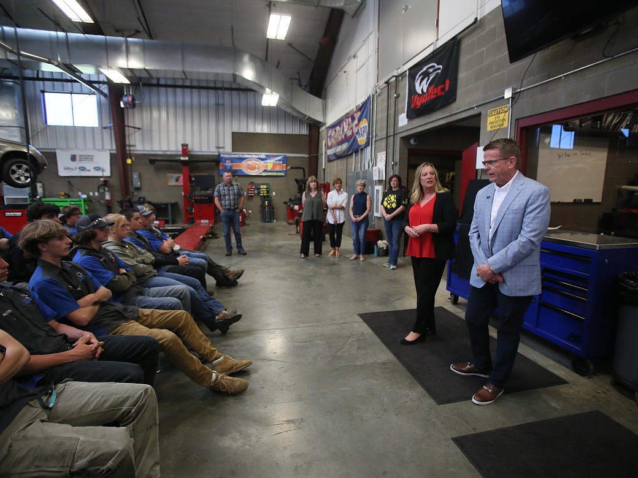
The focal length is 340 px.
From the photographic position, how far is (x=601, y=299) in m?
2.35

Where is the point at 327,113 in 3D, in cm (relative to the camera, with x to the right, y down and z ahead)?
(29, -436, 1165)

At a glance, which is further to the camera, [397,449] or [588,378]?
[588,378]

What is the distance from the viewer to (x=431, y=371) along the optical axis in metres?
2.50

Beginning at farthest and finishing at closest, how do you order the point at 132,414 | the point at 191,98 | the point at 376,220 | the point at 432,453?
the point at 191,98 → the point at 376,220 → the point at 432,453 → the point at 132,414

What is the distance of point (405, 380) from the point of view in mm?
2412

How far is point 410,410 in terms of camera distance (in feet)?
6.84

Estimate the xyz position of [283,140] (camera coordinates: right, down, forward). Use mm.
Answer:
(-1380, -3877, 13278)

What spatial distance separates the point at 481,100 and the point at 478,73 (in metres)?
0.38

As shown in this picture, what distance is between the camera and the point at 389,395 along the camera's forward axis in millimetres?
2233

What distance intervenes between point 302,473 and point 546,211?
73.3 inches

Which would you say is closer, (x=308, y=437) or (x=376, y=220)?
(x=308, y=437)

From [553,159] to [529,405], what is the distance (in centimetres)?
290

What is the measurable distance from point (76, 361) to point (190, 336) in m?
0.79

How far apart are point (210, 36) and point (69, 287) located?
1082 centimetres

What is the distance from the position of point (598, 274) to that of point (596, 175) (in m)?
2.14

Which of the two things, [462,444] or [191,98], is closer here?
[462,444]

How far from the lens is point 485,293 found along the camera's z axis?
7.05 ft

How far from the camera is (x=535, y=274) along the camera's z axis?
1.95 meters

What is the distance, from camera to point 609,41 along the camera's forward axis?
2.76 metres

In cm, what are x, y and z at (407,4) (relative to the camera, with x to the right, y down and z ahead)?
(159, -420, 602)

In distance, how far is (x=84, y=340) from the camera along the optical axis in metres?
1.76

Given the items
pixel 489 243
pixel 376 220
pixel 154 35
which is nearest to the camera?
pixel 489 243
